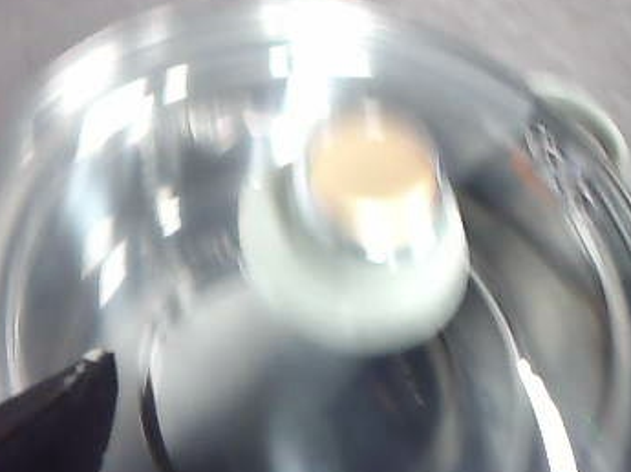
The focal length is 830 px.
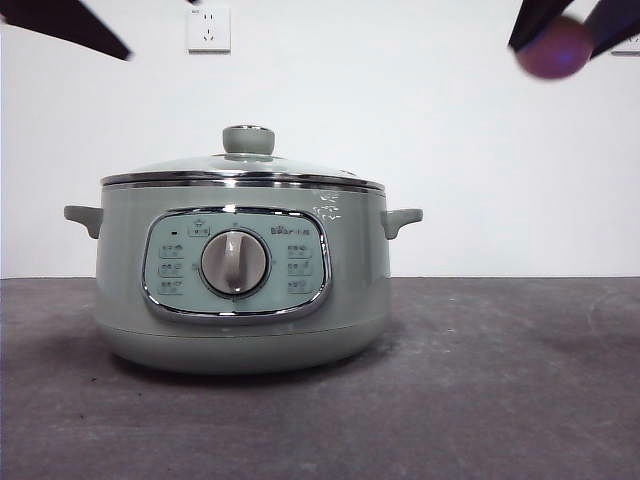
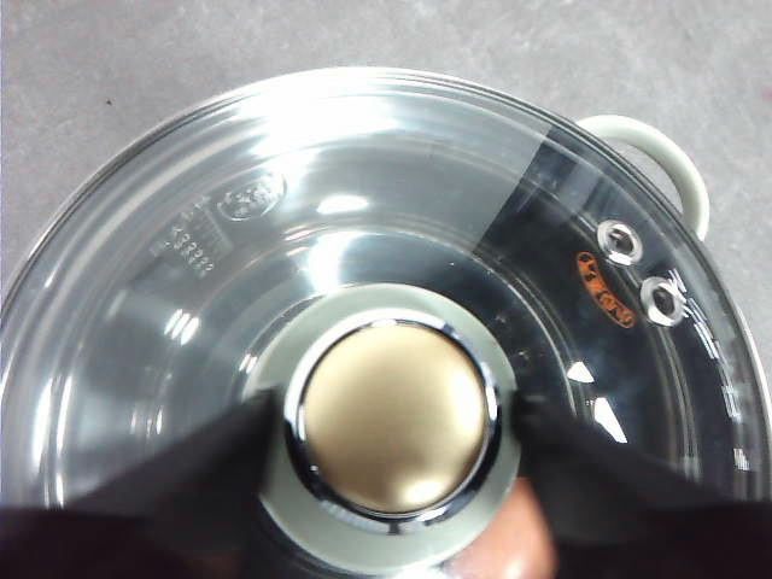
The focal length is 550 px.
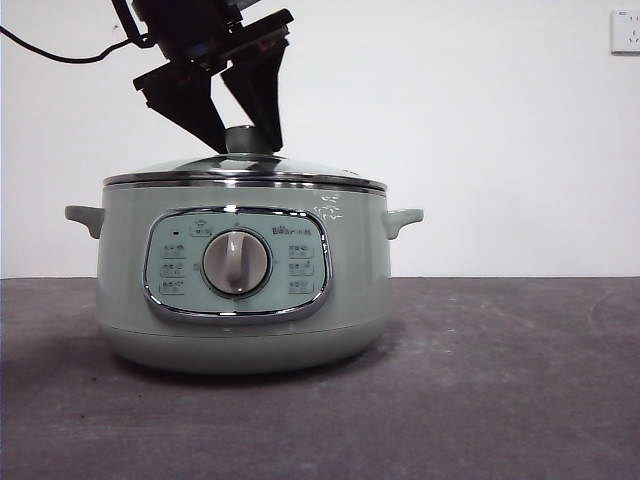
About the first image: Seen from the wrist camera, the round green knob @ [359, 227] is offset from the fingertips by 1.1 cm left.
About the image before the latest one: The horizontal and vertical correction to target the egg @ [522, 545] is 3.6 cm right and 4.9 cm down.
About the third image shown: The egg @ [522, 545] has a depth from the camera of 15.4 cm.
